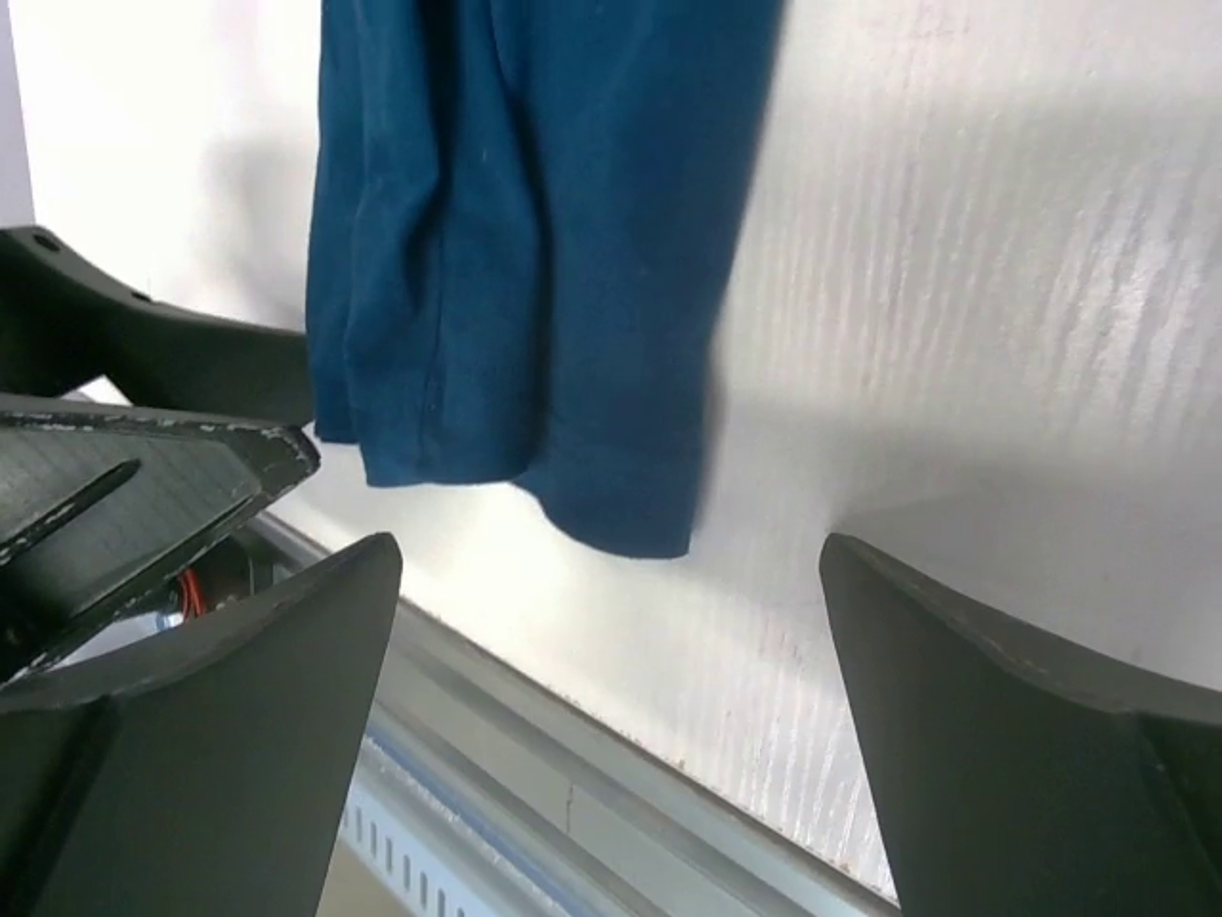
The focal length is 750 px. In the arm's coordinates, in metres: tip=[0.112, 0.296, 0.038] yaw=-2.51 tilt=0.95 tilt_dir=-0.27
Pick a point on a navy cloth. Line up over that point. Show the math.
Navy cloth: pixel (531, 182)
Spot straight below the gripper: (690, 527)
Error right in the picture: about -0.043 m
Error up in the picture: about 0.080 m
Picture right, in the arm's axes = (cos(yaw), sin(yaw)) = (cos(-2.51), sin(-2.51)) = (-0.807, -0.590)
Picture up, in the arm's axes = (-sin(yaw), cos(yaw)) = (0.590, -0.807)
Move = error right * picture right + error up * picture up = -0.043 * (-0.807, -0.590) + 0.080 * (0.590, -0.807) = (0.082, -0.039) m
Target = tip + move = (0.112, 0.296) + (0.082, -0.039) = (0.194, 0.257) m
Length of the move = sqrt(0.082^2 + (-0.039)^2) = 0.091 m
Lined up before the move (within 0.02 m)? 0.091 >= 0.02, so no
